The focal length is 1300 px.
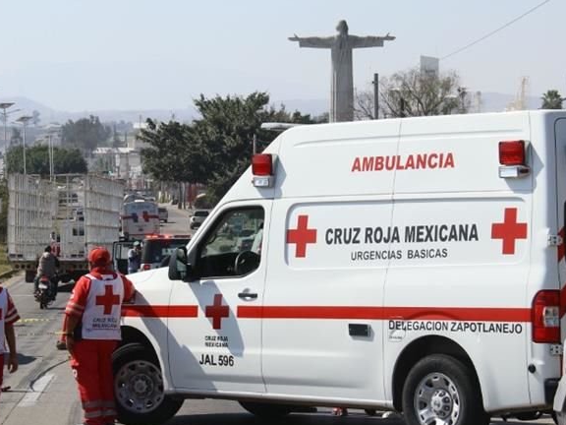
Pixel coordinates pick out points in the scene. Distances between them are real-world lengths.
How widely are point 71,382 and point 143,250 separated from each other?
11.6m

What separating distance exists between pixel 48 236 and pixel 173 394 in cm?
3563

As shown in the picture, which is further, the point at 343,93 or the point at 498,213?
the point at 343,93

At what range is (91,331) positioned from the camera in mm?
12534

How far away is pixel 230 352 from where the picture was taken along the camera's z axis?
1232 cm

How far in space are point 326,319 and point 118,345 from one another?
8.19 ft

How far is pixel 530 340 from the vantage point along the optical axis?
10.2 meters

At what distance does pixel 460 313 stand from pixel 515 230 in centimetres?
84

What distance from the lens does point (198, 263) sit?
12.8 metres

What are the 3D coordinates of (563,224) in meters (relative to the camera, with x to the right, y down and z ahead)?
(2.23, 0.10, 10.35)

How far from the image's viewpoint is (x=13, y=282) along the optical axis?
5217 centimetres

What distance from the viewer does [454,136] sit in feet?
36.3

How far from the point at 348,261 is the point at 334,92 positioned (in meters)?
50.6

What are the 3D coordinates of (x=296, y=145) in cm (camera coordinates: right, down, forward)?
(12, -63, 1221)

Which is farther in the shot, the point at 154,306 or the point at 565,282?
the point at 154,306

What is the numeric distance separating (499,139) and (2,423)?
599cm

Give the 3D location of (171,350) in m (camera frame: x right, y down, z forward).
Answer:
(-1.09, 1.35, 12.76)

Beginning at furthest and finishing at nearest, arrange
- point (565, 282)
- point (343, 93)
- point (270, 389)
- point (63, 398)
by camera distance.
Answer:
point (343, 93) > point (63, 398) > point (270, 389) > point (565, 282)

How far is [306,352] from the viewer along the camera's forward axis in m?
11.8

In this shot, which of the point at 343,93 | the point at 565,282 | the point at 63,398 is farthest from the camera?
the point at 343,93

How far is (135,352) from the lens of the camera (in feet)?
42.6

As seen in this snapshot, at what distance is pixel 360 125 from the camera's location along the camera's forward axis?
1172 centimetres

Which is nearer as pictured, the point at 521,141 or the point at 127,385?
the point at 521,141
